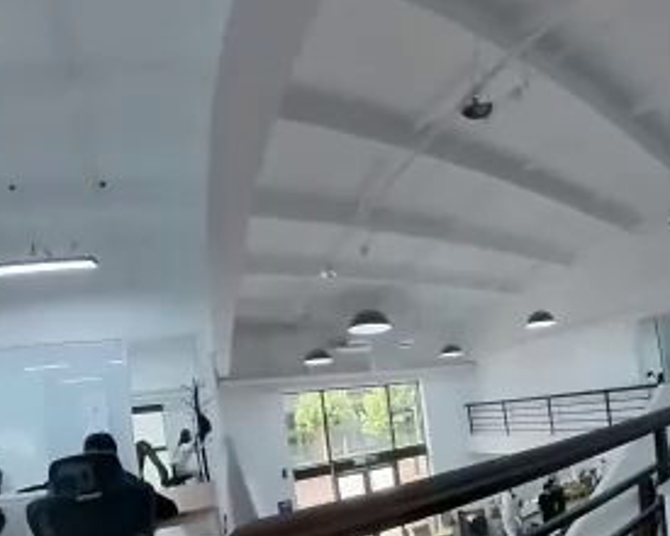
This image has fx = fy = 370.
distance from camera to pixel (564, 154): 3654 mm
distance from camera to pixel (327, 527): 613 mm
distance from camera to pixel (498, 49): 2603 mm
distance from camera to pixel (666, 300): 4011 mm
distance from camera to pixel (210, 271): 2653 mm
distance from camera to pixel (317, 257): 6101 mm
